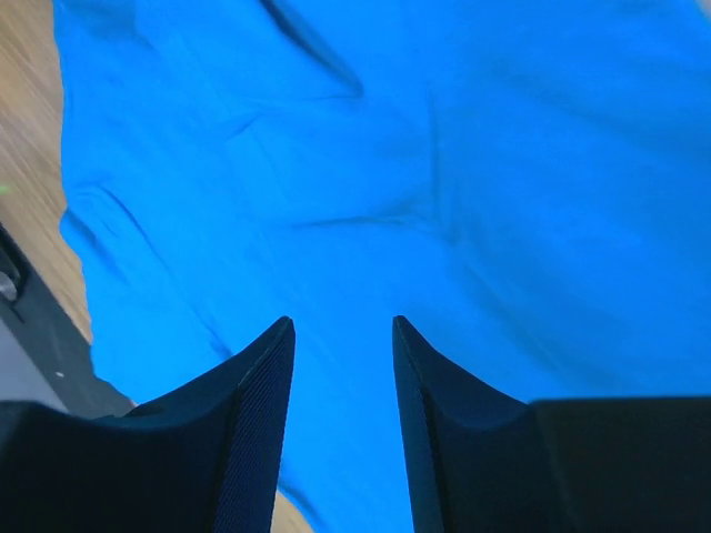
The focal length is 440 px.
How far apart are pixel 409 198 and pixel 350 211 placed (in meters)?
0.031

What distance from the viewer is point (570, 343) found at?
18.1 cm

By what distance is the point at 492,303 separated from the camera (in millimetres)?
191

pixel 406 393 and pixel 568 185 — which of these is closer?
pixel 406 393

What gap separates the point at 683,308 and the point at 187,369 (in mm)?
299

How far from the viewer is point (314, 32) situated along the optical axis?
0.622ft

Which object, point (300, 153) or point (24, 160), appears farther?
point (24, 160)

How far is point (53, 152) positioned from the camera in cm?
32.0

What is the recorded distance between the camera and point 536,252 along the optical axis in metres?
0.175

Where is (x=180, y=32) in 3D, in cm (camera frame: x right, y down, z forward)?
(-9.2, -12.2, 22.4)

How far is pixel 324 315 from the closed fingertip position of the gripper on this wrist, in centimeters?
9.3

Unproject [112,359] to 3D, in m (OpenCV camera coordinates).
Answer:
(-0.211, 0.077, 0.375)

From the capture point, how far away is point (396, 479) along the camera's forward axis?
25.6 centimetres

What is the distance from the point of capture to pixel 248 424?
8.6cm

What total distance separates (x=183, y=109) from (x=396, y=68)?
5.05 inches

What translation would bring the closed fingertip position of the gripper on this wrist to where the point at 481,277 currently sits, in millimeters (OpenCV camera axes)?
(59, -16, 41)

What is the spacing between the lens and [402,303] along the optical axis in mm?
214

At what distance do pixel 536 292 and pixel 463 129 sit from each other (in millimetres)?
73

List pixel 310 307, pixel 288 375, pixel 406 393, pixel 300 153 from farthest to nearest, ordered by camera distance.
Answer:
pixel 310 307 → pixel 300 153 → pixel 288 375 → pixel 406 393

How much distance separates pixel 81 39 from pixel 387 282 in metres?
0.237

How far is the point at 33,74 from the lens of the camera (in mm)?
300

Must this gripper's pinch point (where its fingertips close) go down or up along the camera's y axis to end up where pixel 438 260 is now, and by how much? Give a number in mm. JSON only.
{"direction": "up", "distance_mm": 23}

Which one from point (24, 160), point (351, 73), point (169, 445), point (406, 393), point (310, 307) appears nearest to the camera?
point (169, 445)

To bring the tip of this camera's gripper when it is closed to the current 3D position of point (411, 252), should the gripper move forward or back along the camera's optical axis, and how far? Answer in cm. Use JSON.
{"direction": "forward", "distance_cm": 5.3}

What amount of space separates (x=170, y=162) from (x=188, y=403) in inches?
8.55

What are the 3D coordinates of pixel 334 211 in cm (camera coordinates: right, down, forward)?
(-1.1, -2.8, 21.5)

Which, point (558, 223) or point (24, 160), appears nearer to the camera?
point (558, 223)
